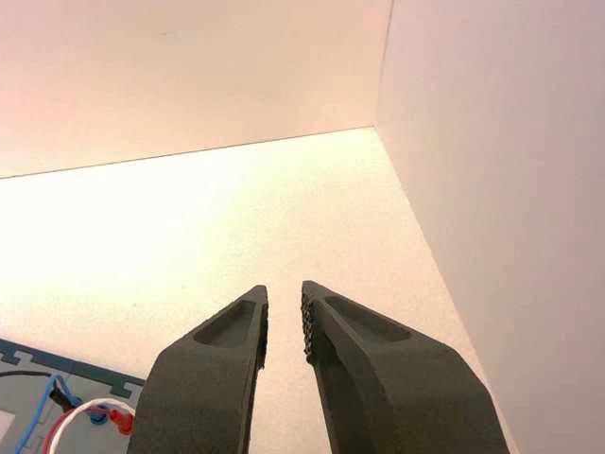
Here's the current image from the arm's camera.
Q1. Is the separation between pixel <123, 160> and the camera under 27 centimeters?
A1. No.

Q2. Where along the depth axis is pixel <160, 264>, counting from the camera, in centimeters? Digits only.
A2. 44.3

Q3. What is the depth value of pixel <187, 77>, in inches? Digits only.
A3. 18.4

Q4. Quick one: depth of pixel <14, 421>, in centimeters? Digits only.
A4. 26.6

